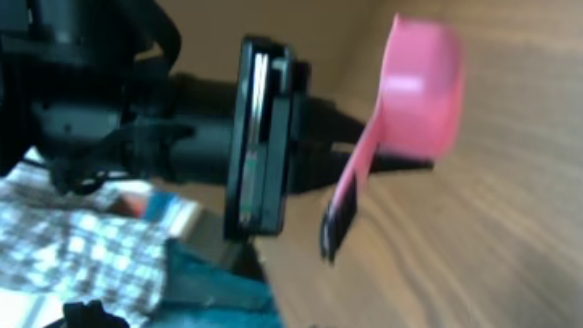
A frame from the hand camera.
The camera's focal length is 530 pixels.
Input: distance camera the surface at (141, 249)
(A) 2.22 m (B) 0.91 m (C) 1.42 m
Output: (C) 1.42 m
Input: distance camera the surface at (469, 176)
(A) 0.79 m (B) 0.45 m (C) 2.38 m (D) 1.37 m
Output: (B) 0.45 m
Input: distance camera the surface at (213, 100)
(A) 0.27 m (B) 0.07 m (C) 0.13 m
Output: (A) 0.27 m
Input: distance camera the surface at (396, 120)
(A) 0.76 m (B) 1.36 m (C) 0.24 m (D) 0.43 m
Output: (C) 0.24 m
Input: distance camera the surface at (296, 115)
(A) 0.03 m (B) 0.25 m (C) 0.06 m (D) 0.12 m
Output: (B) 0.25 m
